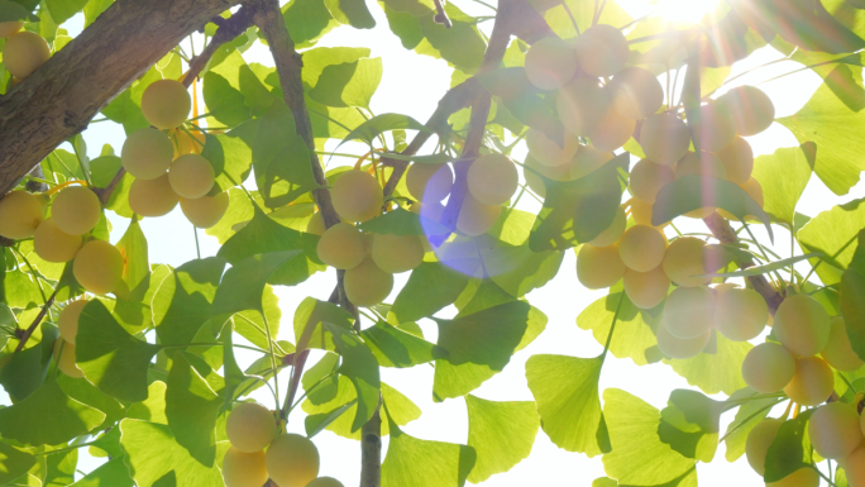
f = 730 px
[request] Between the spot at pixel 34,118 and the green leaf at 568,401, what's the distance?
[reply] 26.4 cm
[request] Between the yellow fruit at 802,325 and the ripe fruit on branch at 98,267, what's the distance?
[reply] 30.9 cm
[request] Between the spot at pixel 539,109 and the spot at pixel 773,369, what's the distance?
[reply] 13.8 cm
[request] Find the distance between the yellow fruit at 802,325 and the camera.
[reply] 27.9 cm
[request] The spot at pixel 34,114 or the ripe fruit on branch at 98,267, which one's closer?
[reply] the spot at pixel 34,114
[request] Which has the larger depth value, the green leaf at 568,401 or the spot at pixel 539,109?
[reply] the green leaf at 568,401
